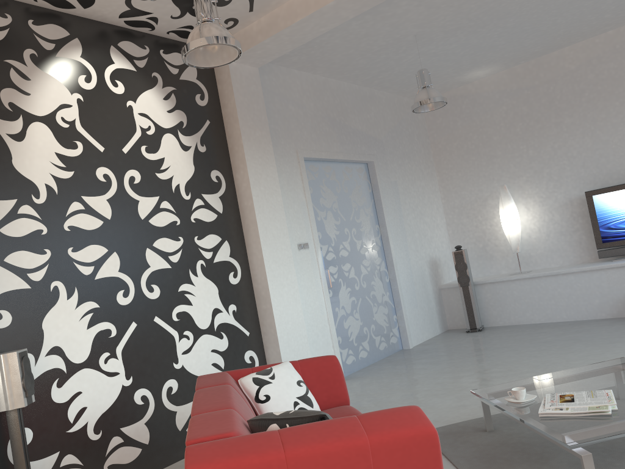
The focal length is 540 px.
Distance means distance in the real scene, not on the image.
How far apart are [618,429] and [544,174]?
554cm

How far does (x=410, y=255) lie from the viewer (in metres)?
7.40

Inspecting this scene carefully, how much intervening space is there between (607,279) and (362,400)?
11.9 ft

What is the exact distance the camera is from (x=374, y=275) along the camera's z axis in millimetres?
6812

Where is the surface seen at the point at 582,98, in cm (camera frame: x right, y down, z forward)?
(354, -179, 709)

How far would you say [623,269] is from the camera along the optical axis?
640 cm

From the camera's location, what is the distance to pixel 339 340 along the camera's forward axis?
6042 millimetres

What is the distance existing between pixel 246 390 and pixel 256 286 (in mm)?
1894

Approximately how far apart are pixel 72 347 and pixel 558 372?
328cm

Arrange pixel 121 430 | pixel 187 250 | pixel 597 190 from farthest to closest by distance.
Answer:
pixel 597 190
pixel 187 250
pixel 121 430

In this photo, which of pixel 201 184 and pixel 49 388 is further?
pixel 201 184

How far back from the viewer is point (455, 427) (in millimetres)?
3723

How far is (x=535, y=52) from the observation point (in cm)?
715

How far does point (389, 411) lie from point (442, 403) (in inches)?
98.3

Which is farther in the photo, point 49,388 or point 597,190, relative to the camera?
point 597,190

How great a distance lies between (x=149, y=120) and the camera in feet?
14.8

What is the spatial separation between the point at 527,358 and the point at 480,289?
227 cm

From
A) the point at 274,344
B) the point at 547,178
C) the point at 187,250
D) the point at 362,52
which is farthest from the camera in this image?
the point at 547,178

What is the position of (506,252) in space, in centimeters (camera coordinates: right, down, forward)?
(282, 26, 787)

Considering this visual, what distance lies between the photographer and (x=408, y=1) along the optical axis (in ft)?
16.3

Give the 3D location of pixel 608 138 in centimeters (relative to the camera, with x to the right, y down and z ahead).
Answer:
(379, -123, 693)

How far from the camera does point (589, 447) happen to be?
3.03 m
